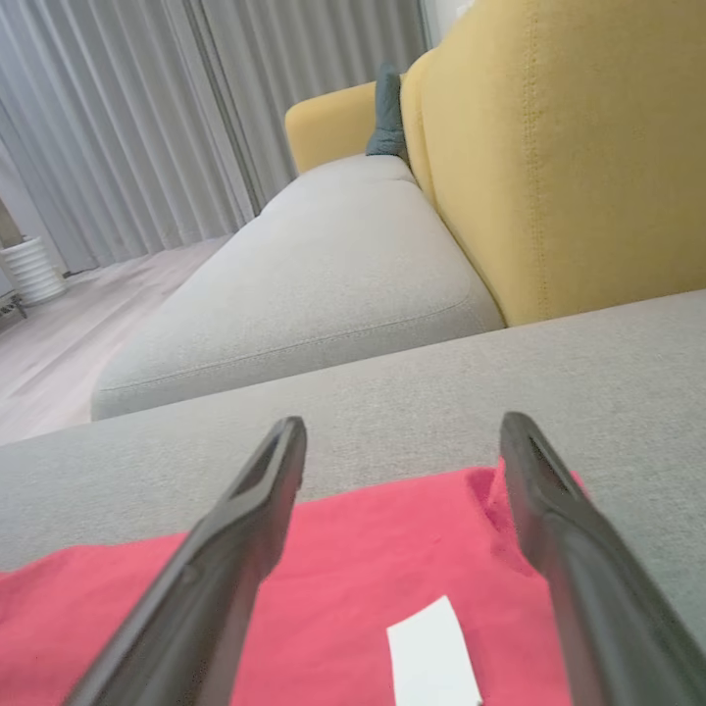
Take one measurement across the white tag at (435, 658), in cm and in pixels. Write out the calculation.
Physical span ≈ 2.5 cm
Endpoints: (392, 671), (466, 649)
Apparent span = √((466 - 392)² + (671 - 649)²) = 77 px
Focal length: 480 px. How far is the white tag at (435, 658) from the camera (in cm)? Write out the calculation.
Depth = focal length × physical span / apparent span = 480 × 2.5 / 77 = 15.6 cm
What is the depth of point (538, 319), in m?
0.55
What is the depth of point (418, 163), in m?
1.65
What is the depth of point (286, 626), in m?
0.18
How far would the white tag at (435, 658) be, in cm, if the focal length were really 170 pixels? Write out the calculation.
Depth = focal length × physical span / apparent span = 170 × 2.5 / 77 = 5.5 cm
